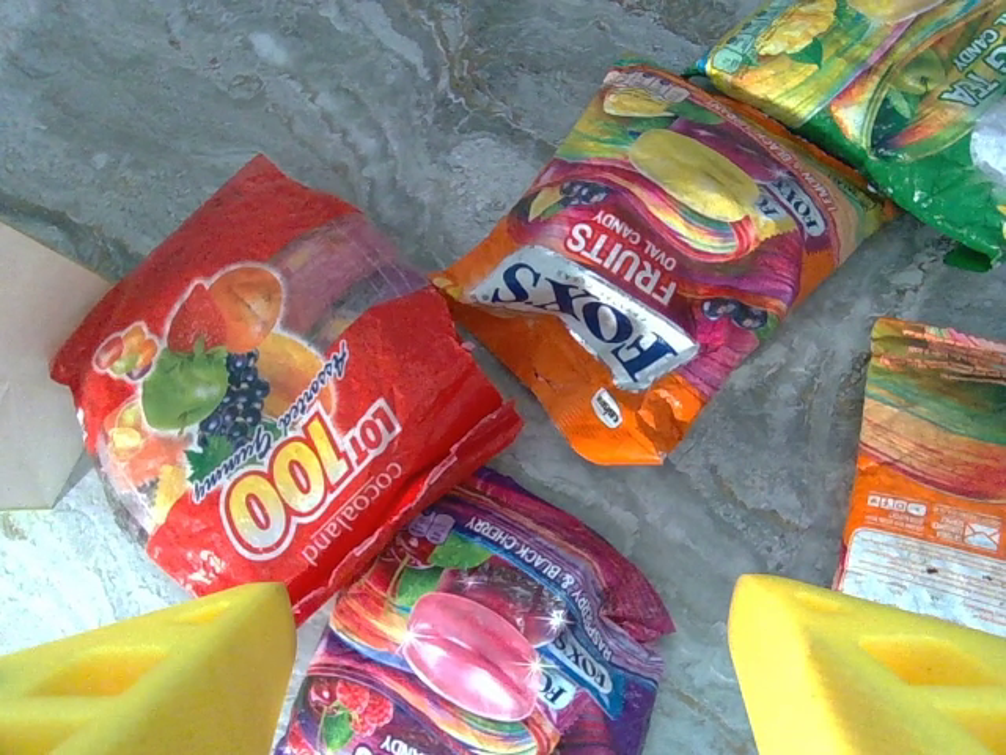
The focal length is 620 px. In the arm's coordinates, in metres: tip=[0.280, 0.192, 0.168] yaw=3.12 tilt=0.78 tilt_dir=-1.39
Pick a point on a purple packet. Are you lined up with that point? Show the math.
Purple packet: at (470, 629)
Where the gripper would land, going straight down: (584, 593)
Gap right in the picture ≈ -0.038 m
Gap up in the picture ≈ -0.011 m
Picture right, in the arm's axes = (cos(yaw), sin(yaw)) = (cos(3.12), sin(3.12)) = (-1.000, 0.022)
Picture up, in the arm's axes = (-sin(yaw), cos(yaw)) = (-0.022, -1.000)
Move = gap right × picture right + gap up × picture up = -0.038 × (-1.000, 0.022) + (-0.011) × (-0.022, -1.000) = (0.038, 0.010) m
New position = tip + move = (0.280, 0.192) + (0.038, 0.010) = (0.318, 0.202) m
Distance to move = √(0.038² + 0.010²) = 0.039 m
Lined up (within 0.02 m)? 0.039 ≥ 0.02, so no
